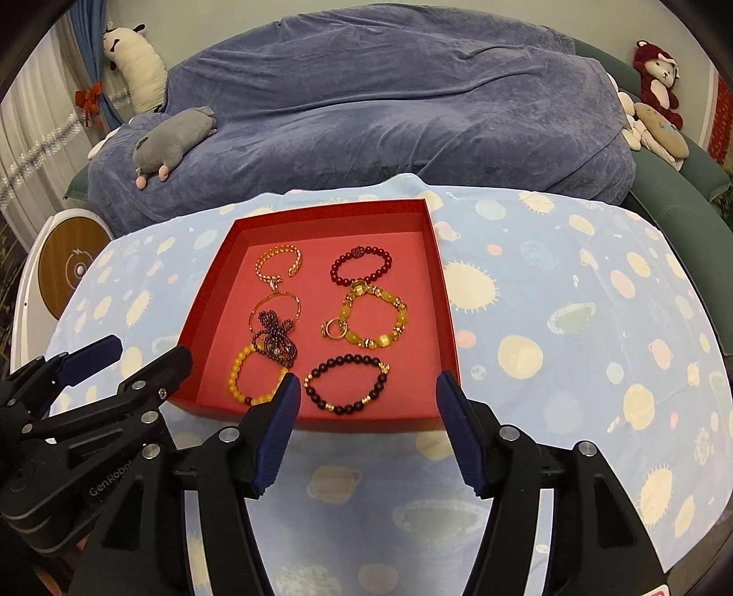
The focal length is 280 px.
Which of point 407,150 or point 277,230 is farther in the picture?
point 407,150

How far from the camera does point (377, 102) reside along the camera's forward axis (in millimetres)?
866

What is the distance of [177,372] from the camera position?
121 mm

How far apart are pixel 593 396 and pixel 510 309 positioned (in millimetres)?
126

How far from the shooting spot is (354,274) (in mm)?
312

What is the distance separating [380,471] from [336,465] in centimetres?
3.5

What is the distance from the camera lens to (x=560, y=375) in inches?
8.49

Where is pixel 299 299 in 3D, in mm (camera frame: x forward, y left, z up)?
(299, 73, 10)

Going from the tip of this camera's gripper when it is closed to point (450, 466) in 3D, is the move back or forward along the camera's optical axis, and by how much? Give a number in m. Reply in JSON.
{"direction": "forward", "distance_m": 0.059}

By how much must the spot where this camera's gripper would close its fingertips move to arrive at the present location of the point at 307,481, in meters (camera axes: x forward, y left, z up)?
(0.061, 0.049, -0.100)

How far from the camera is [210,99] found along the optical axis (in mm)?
957

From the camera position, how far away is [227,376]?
25.0 cm

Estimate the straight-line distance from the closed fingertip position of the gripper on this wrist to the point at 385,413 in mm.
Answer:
102

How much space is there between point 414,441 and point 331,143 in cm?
80.3

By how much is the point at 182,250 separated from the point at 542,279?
524mm

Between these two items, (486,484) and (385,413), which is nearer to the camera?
(486,484)

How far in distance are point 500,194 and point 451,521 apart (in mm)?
434

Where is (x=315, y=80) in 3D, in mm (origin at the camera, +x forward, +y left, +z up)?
(871, 215, 928)

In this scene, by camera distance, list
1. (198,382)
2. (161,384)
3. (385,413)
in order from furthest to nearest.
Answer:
(198,382)
(385,413)
(161,384)

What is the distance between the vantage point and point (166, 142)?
732 millimetres

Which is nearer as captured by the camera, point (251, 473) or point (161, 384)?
point (251, 473)

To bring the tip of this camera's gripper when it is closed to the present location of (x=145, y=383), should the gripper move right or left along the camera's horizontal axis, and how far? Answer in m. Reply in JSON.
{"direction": "left", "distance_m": 0.100}

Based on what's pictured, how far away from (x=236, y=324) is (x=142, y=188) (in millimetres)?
1025

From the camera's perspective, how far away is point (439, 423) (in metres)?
0.18

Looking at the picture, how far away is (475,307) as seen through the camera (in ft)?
0.89

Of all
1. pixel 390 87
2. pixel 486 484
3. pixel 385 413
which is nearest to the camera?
pixel 486 484

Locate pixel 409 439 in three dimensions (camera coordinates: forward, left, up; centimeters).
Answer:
(20.5, -3.3, -10.3)
